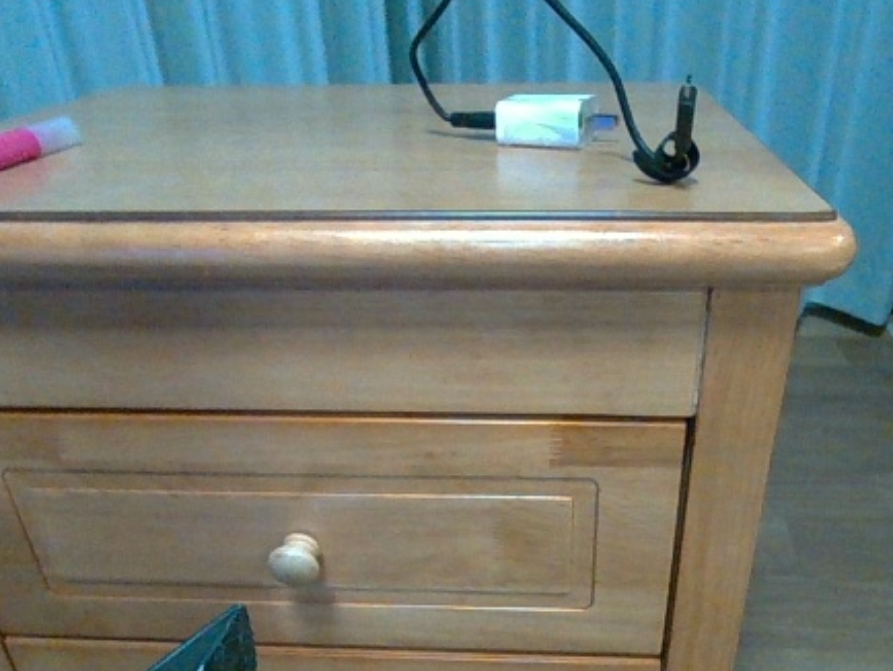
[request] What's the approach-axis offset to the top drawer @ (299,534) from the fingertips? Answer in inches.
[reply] 10.0 inches
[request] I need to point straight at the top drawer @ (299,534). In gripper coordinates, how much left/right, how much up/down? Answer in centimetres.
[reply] 11.3 centimetres to the left, then 17.2 centimetres down
